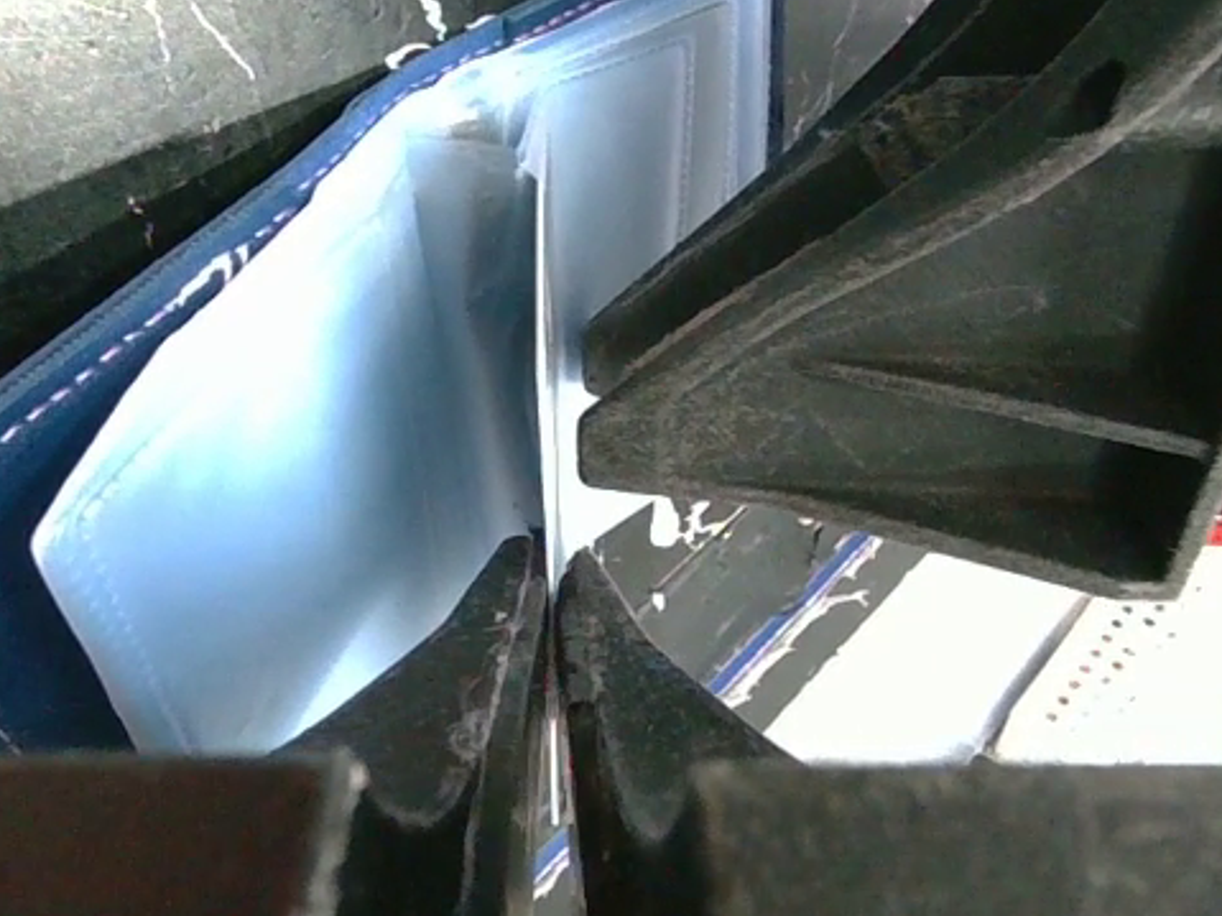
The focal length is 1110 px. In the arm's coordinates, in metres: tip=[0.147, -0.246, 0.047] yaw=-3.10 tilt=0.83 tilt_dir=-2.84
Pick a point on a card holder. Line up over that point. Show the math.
Card holder: pixel (309, 440)
Going straight down, the gripper lands at: (432, 469)
Gap right in the image ≈ -0.018 m
Gap up in the image ≈ 0.016 m
Image right, in the arm's axes = (cos(yaw), sin(yaw)) = (cos(-3.10), sin(-3.10)) = (-0.999, -0.042)
Image up, in the arm's axes = (-sin(yaw), cos(yaw)) = (0.042, -0.999)
Move = gap right · image right + gap up · image up = -0.018 · (-0.999, -0.042) + 0.016 · (0.042, -0.999) = (0.019, -0.015) m
New position = tip + move = (0.147, -0.246) + (0.019, -0.015) = (0.166, -0.261) m
Length of the move = √(0.019² + (-0.015)²) = 0.024 m
Lined up before moving (within 0.02 m)? 0.024 ≥ 0.02, so no
